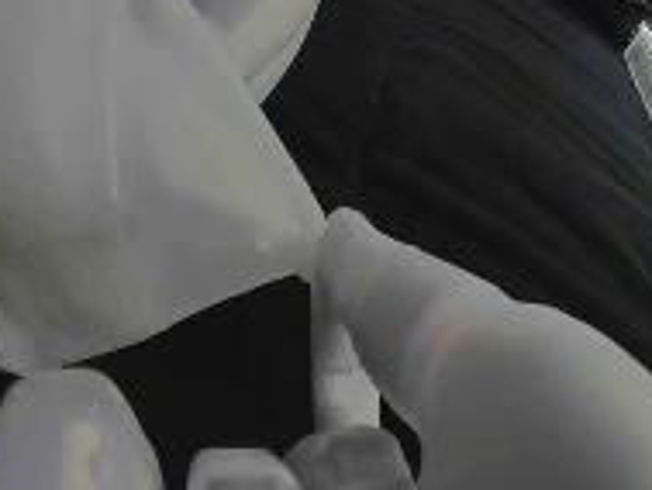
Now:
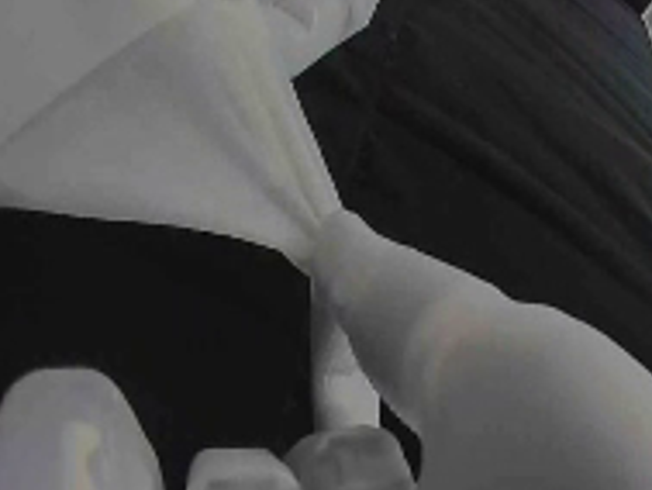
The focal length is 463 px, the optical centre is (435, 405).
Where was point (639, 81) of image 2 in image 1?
[622, 122]
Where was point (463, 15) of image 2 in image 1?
[445, 71]
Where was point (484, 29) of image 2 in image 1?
[466, 84]
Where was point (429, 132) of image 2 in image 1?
[412, 196]
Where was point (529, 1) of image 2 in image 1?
[511, 51]
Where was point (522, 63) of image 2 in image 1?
[505, 116]
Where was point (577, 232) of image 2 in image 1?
[563, 286]
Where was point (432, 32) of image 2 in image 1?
[414, 91]
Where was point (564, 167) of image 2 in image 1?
[548, 220]
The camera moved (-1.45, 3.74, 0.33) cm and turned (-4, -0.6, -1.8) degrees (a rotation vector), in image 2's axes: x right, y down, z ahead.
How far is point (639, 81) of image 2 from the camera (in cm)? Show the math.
In image 1: (622, 122)
Lens distortion: too large to triangulate
Depth: about 173.7 cm
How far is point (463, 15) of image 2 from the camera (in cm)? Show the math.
In image 1: (445, 71)
Lens distortion: too large to triangulate
Depth: about 112.9 cm
